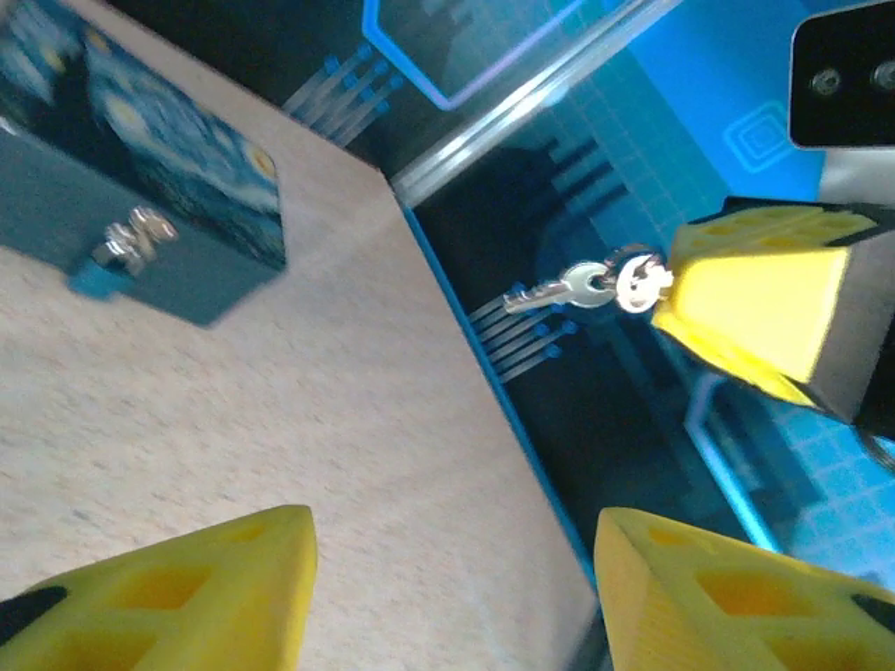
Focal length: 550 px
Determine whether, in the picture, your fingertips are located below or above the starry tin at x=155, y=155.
below
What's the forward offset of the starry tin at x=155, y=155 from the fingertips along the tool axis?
0.248 meters
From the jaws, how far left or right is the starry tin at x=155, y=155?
left by 0.171 meters
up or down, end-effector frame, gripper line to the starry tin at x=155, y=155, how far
up by 0.024 meters
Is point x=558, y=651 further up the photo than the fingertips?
no
